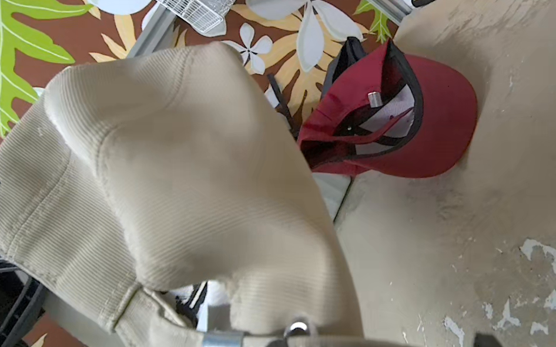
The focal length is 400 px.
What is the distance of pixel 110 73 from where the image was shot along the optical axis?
0.198 metres

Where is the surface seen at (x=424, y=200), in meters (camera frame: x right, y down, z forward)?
(0.186, 0.033, 0.480)

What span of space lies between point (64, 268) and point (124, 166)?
69mm

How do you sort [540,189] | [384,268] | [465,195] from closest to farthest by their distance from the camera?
[540,189] → [465,195] → [384,268]

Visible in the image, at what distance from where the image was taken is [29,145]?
225 millimetres

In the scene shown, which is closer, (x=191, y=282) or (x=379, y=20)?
(x=191, y=282)

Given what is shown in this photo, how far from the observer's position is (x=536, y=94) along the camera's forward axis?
0.366 metres

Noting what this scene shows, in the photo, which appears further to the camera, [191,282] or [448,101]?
[448,101]

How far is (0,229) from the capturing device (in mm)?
222

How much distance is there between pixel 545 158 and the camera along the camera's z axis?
32.6 centimetres

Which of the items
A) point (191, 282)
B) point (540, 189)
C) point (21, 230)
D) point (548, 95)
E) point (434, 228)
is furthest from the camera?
point (434, 228)

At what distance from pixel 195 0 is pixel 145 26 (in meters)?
0.178

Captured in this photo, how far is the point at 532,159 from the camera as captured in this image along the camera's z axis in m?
0.340

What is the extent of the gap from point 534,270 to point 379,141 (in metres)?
0.304

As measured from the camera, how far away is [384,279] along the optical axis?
1.626 feet

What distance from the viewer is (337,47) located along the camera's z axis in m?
0.868

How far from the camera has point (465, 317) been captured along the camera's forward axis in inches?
13.81

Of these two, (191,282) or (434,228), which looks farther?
(434,228)

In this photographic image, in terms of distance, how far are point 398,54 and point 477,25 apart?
136 mm

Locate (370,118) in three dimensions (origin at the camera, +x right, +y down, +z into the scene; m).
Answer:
(0.143, -0.078, 0.585)

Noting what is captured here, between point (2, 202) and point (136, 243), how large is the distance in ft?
0.310

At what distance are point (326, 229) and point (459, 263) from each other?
0.950 feet

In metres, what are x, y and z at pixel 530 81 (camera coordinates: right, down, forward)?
(0.277, -0.094, 0.380)
